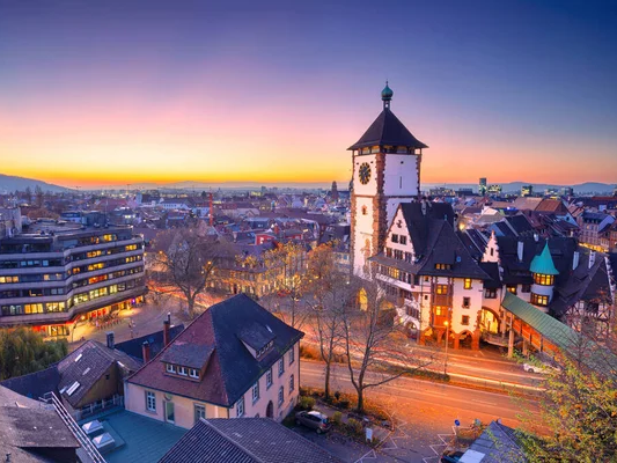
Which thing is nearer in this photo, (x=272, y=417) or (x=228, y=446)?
(x=228, y=446)

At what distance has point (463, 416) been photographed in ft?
127

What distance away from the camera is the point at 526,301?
5276 centimetres

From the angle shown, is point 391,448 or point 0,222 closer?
point 391,448

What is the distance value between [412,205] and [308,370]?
2713cm

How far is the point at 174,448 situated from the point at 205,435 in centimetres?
167

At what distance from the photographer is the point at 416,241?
55.2 metres

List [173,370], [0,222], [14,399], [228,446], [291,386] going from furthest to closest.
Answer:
[0,222] > [291,386] > [173,370] > [14,399] > [228,446]

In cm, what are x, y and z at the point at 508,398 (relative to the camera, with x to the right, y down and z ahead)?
(2082, 1740, 4196)

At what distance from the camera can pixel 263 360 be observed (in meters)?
33.8

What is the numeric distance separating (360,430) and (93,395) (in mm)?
23027

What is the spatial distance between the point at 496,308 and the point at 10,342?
193 ft

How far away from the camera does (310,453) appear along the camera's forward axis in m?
21.5

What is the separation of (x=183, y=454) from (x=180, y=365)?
1094cm

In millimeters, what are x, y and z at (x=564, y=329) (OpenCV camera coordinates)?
(25398, 9720, 40187)

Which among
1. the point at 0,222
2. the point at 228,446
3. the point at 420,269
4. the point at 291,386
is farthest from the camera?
the point at 0,222

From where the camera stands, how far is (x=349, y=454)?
108 feet

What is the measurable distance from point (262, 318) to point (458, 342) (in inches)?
1187

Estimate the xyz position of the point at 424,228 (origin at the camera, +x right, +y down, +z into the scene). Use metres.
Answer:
(16.33, -0.40, 56.68)

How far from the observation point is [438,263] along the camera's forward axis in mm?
52380

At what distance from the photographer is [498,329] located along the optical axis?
5555 cm

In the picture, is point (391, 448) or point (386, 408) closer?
point (391, 448)

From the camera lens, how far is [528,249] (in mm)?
55927
